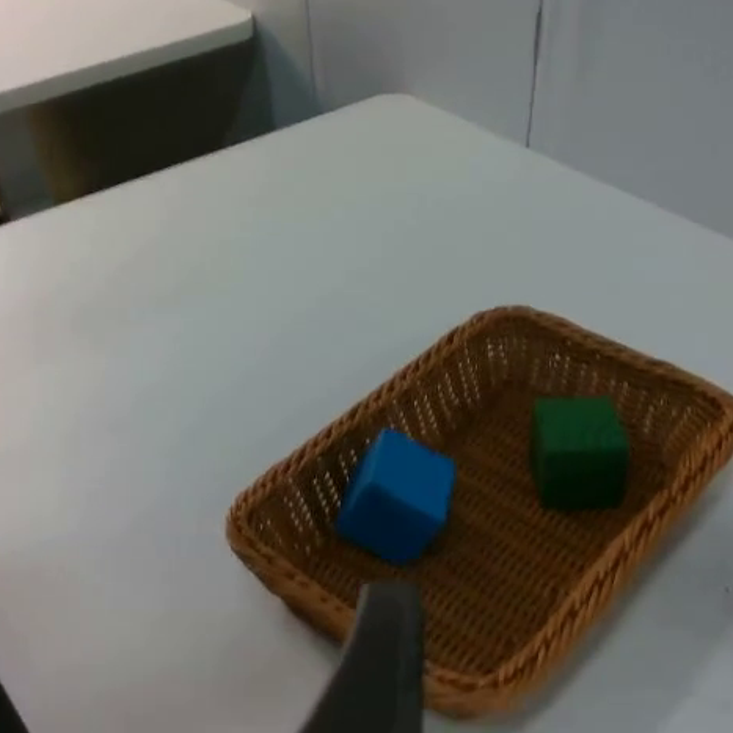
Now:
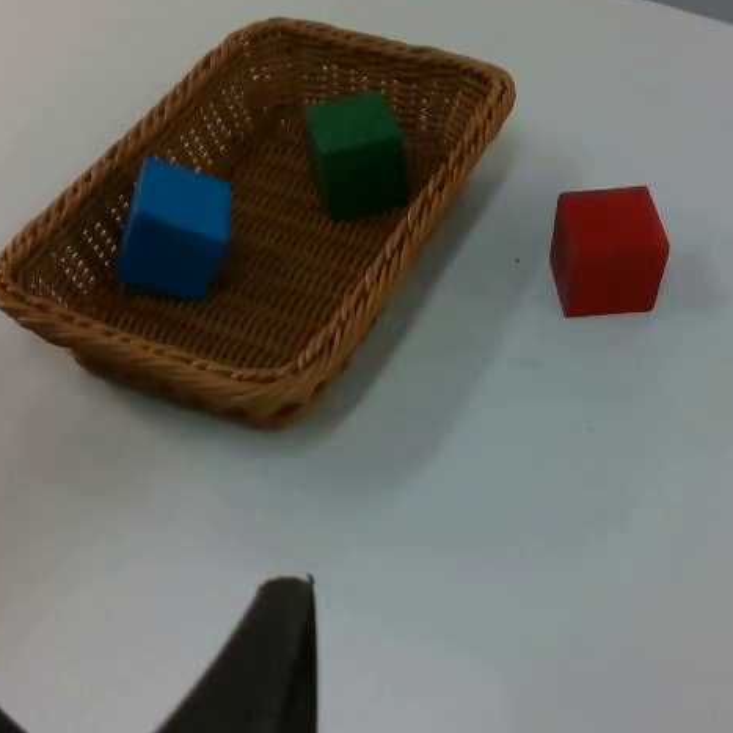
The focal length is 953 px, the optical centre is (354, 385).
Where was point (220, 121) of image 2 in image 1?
[451, 390]
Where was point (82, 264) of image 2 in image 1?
[306, 509]
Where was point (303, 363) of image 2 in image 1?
[504, 676]
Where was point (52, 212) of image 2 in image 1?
[292, 462]
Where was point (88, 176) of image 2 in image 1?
[328, 433]
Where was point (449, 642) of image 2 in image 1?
out of view
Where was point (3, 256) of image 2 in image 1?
[244, 497]
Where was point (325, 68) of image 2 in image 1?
[558, 357]
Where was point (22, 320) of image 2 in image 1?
[251, 568]
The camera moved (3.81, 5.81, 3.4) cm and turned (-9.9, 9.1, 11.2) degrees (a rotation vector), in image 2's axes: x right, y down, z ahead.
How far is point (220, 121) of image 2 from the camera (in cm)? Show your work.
In image 1: (451, 390)
Lens distortion: small
Corrected for the turn = (451, 390) rotated by (9.9, -9.1, -11.2) degrees = (283, 220)
Disparity in y = 220 - 121 = 99 px
Pixels from centre = 220 - 385 = -165 px
Depth = (focal length · move down - pixels from centre · move ahead) / disparity = (953 · 5.81 - (-165) · 3.4) / 99 = (5536.93 - (-561)) / 99 = 6097.93 / 99 = 61.6 cm
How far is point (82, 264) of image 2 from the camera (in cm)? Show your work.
In image 1: (306, 509)
Lens distortion: small
Corrected for the turn = (306, 509) rotated by (9.9, -9.1, -11.2) degrees = (163, 367)
Disparity in y = 367 - 264 = 103 px
Pixels from centre = 367 - 385 = -18 px
Depth = (focal length · move down - pixels from centre · move ahead) / disparity = (953 · 5.81 - (-18) · 3.4) / 103 = (5536.93 - (-61.2)) / 103 = 5598.13 / 103 = 54.4 cm
